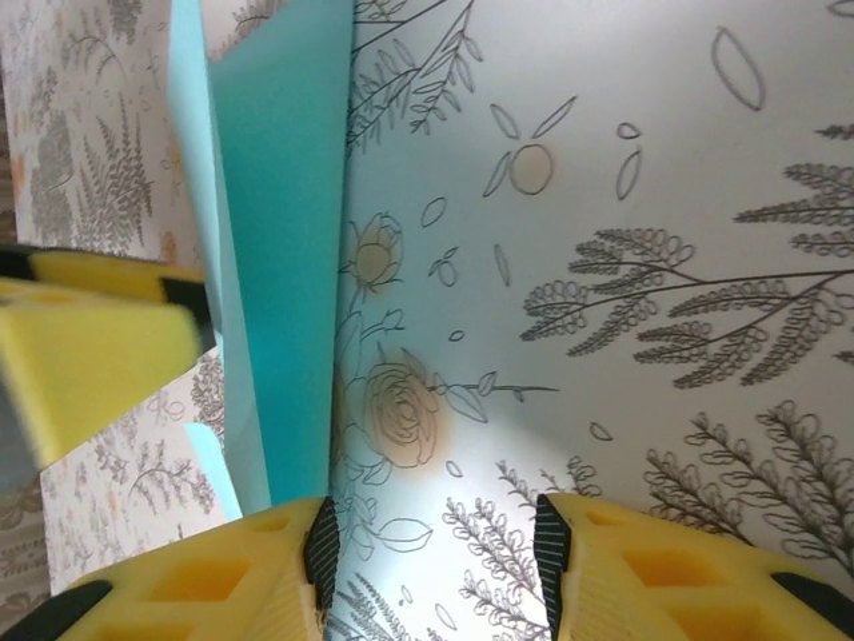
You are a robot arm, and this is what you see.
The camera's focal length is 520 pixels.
fingers to the light-turquoise paper located at (274, 230) how far
A rough figure will do. Reply in plain English. 9 centimetres in a straight line.
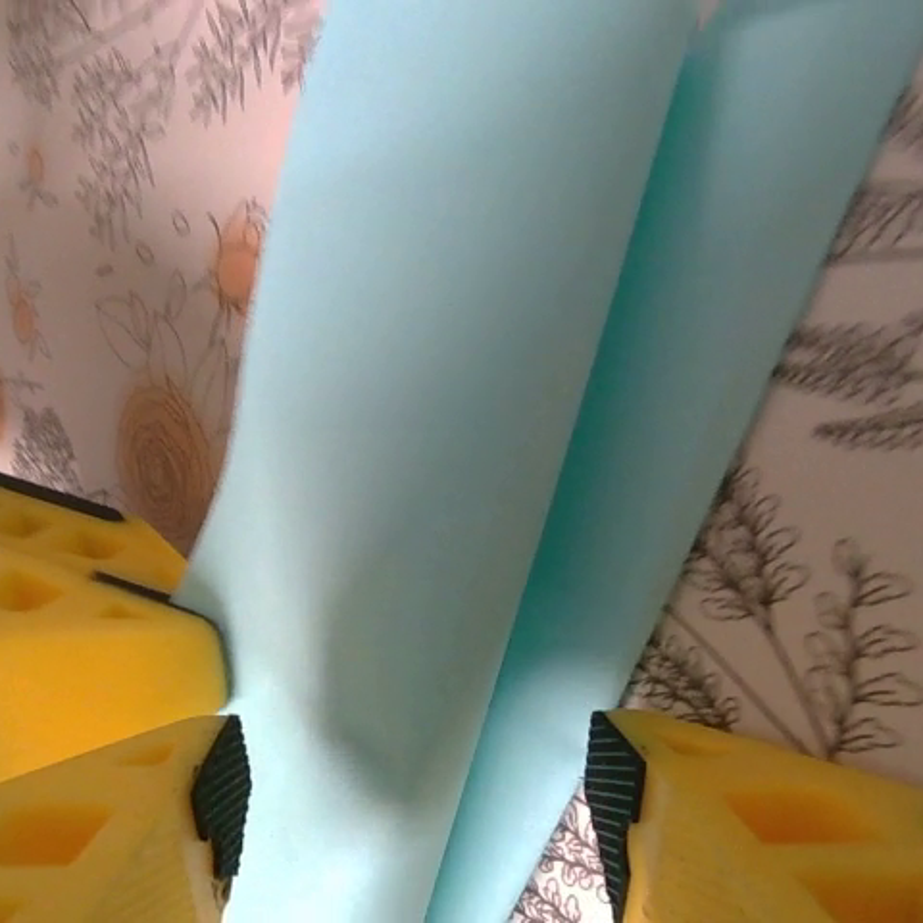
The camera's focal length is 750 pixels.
fingers to the turquoise paper located at (791, 85) how far
A rough figure will do. Reply in plain English. 8 centimetres in a straight line.
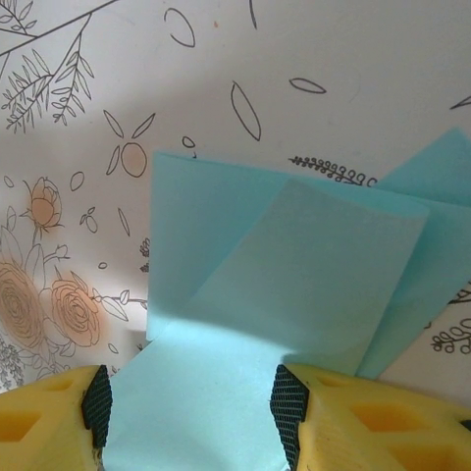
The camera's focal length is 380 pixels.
fingers to the light-turquoise paper located at (278, 267) how far
A rough figure will do. Reply in plain English. 3 centimetres in a straight line.
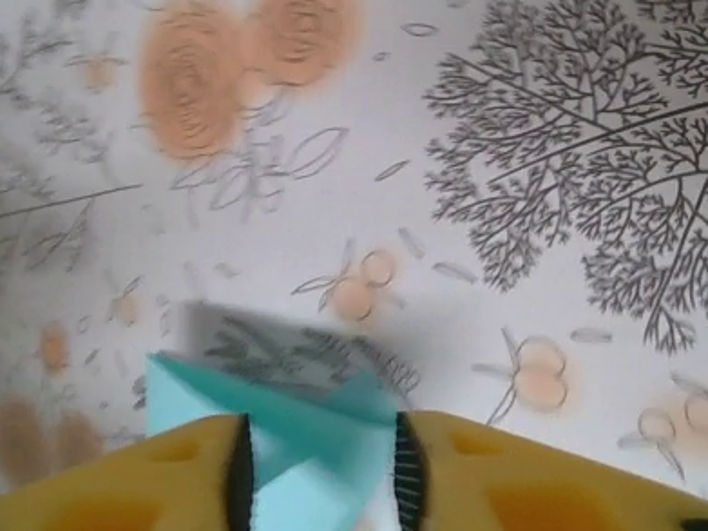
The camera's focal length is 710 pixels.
fingers to the light-turquoise paper located at (321, 452) how far
A rough figure will do. Reply in plain English. 7 centimetres in a straight line.
